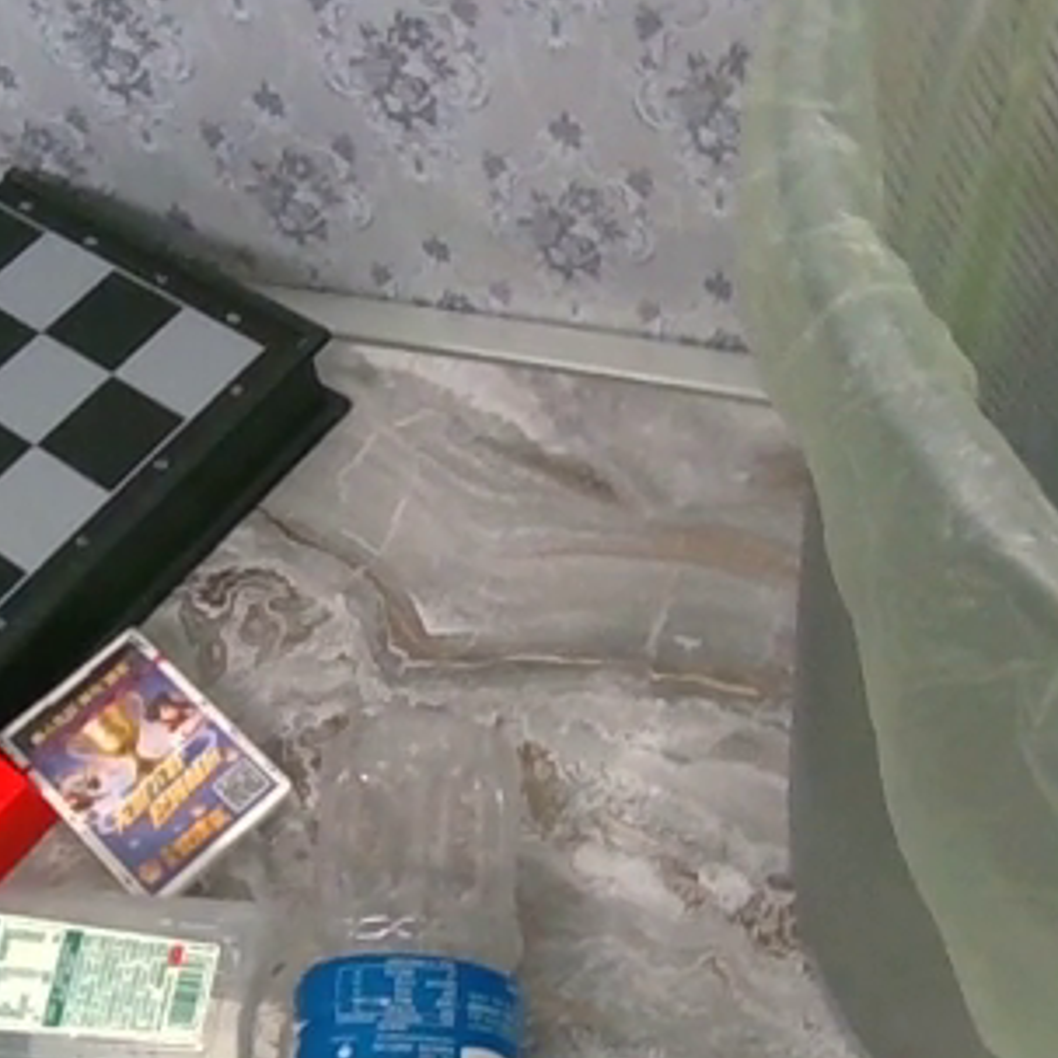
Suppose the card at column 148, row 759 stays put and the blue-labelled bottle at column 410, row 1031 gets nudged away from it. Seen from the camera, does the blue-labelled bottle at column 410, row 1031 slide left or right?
right
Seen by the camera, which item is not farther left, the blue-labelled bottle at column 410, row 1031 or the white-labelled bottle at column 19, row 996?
the blue-labelled bottle
